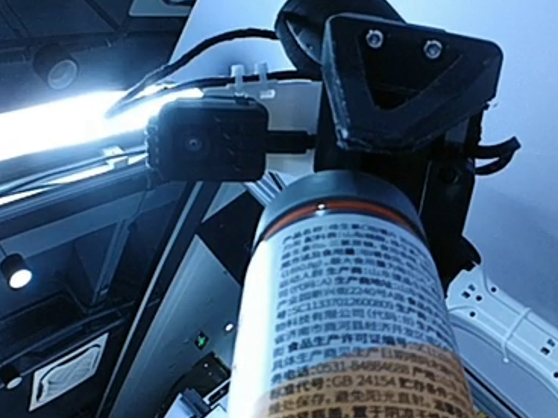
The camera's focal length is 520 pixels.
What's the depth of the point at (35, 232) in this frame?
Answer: ~336 centimeters
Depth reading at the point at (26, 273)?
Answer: ~311 centimeters
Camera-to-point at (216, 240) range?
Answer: ~92 centimeters
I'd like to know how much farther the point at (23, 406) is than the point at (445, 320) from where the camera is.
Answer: ~435 centimeters
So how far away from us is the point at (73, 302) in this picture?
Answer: ~460 centimeters
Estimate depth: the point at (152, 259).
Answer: ~448 centimeters
